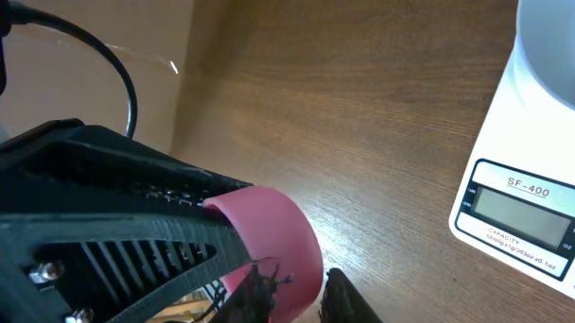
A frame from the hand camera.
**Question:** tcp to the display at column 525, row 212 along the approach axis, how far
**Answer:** Around 9.3 cm

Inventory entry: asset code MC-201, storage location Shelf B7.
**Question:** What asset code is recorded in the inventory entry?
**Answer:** The recorded asset code is MC-201.

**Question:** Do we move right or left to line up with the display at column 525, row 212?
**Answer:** Right

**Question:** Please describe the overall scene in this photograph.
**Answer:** A black ridged gripper holds a curved pink object above a brown wooden surface. On the right is a white digital scale marked SF-400, with a rounded white object on top of it. Dark, pointed tips are visible at the bottom edge.

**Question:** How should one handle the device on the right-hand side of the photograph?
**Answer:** Gently, keeping it level and dry.

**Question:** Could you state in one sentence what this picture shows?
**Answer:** The picture shows a black gripper grasping a pink object over a wooden surface, beside a white SF-400 scale.

